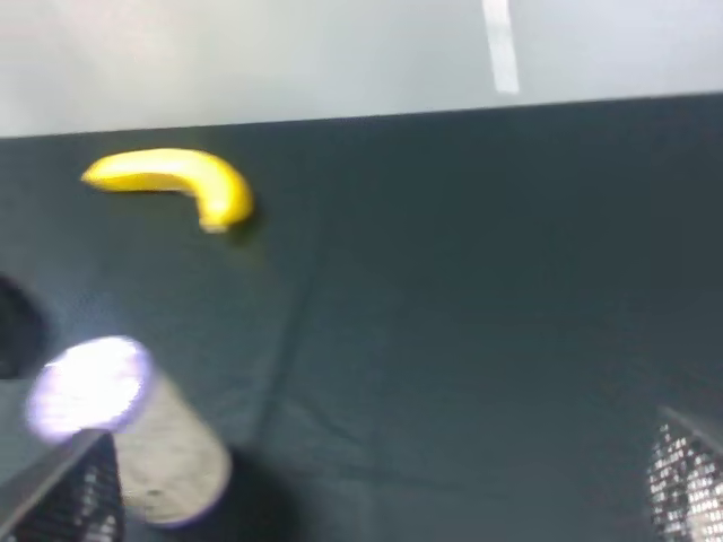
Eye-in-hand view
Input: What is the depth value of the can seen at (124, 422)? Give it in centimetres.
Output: 33 centimetres
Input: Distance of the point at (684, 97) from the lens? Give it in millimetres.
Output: 567 millimetres
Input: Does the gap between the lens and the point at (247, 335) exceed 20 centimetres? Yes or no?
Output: Yes
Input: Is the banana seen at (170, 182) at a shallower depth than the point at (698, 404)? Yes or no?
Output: No
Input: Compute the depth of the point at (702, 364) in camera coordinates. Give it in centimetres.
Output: 41 centimetres
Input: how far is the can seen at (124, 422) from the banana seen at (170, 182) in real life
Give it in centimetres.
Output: 35 centimetres
